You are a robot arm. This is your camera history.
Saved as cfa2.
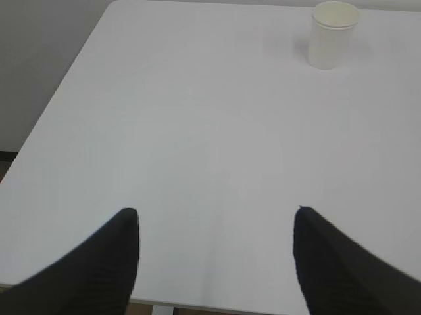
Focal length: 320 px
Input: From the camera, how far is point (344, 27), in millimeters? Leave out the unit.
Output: 477
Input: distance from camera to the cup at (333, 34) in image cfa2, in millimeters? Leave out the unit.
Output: 485
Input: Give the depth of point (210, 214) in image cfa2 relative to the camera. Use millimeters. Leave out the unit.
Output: 379
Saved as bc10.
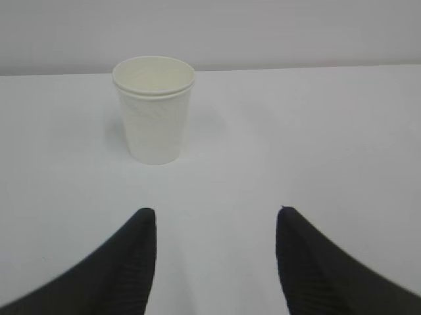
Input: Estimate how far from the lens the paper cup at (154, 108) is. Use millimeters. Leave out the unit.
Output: 266
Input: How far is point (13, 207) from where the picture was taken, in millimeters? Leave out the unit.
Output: 256
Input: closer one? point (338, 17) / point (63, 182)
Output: point (63, 182)
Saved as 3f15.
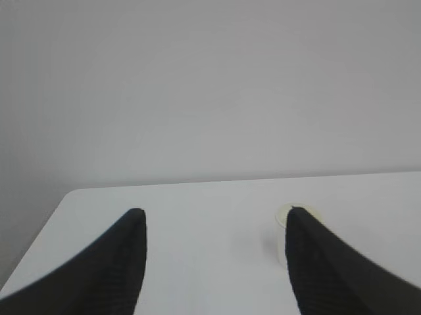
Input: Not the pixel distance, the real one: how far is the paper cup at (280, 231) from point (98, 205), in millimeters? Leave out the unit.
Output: 387
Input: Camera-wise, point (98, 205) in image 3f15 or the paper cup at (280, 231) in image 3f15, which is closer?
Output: paper cup at (280, 231) in image 3f15
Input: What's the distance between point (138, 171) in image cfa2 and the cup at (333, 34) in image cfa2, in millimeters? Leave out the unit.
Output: 346
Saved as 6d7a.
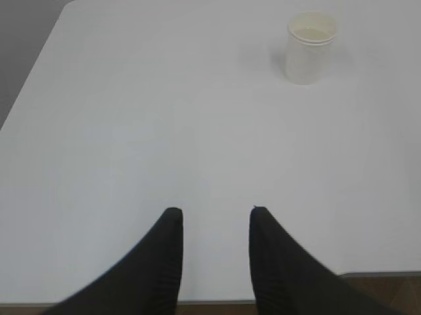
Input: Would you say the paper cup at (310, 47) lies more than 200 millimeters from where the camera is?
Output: yes
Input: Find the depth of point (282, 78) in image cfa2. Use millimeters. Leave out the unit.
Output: 530
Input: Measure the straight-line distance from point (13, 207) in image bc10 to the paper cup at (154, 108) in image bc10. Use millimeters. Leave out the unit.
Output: 135
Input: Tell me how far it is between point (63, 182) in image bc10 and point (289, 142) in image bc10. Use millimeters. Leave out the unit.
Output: 235
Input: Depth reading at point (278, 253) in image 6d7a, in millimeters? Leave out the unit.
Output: 85
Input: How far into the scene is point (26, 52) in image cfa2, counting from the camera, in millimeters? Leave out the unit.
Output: 840
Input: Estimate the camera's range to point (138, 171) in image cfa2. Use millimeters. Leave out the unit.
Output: 420
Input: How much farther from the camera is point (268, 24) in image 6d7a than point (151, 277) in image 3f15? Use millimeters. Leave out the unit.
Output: 103
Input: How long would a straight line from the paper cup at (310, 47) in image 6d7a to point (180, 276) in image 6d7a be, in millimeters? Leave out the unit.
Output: 405
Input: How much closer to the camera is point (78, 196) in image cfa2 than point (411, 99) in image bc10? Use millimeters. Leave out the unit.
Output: 87
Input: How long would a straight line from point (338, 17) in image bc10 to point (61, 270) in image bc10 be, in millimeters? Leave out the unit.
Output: 503
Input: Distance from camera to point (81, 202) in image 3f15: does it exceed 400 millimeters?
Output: yes
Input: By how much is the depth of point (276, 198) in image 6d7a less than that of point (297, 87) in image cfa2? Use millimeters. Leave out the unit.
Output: 135
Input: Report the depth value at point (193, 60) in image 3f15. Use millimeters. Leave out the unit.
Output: 618
